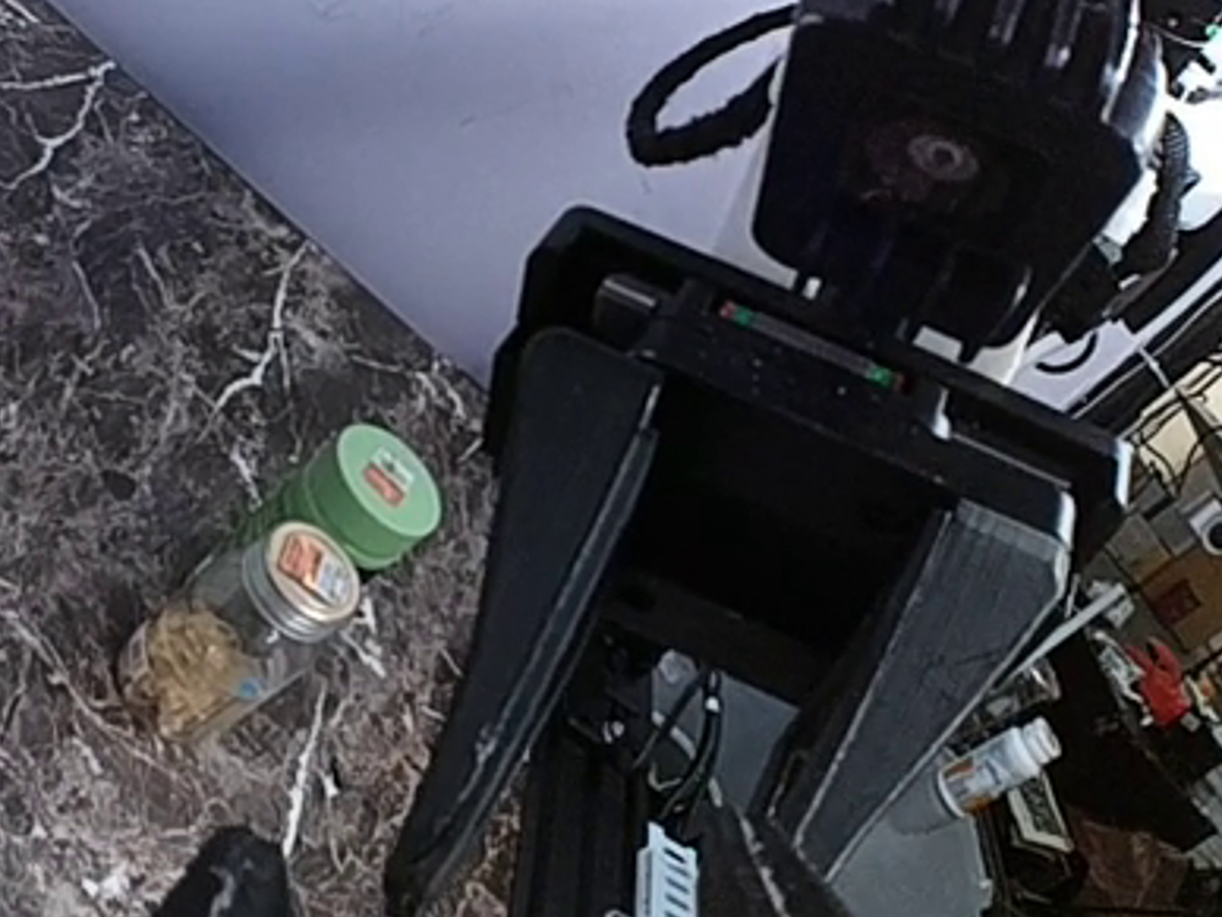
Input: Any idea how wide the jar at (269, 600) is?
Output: I'd say 49 millimeters.
